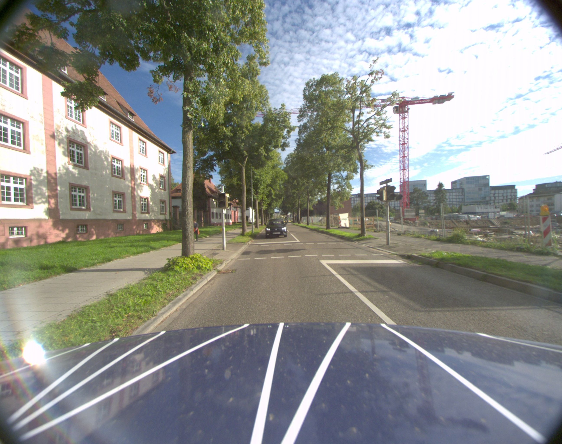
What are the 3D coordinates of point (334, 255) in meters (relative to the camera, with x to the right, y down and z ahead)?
(2.32, 1.41, 8.79)

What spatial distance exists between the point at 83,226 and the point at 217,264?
50.5ft

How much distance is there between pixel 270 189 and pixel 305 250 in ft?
117

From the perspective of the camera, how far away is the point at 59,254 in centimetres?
843

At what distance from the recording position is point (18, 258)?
7.52 metres

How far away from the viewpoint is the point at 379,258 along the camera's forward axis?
8071 mm

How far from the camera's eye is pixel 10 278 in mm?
5196

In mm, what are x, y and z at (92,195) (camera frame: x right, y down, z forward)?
(-15490, -2342, 16097)

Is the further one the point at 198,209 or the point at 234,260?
the point at 198,209

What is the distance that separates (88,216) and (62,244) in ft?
14.8

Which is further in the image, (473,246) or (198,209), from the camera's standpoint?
(198,209)

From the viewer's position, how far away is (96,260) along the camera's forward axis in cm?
758

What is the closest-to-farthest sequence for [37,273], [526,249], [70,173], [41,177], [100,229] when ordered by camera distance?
[37,273]
[526,249]
[41,177]
[70,173]
[100,229]

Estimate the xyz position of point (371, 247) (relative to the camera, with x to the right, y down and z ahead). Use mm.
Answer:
(4896, 1297, 10839)

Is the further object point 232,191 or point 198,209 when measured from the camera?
point 198,209

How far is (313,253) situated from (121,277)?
713 cm

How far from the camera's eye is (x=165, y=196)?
88.6ft

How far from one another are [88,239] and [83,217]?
180 centimetres

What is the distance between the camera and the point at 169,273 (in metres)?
5.37

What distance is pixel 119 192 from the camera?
19.0 m

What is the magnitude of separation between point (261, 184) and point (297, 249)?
61.2 feet

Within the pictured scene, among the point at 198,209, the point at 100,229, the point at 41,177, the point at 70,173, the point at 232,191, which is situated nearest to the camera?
the point at 41,177

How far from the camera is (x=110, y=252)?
8.60 meters
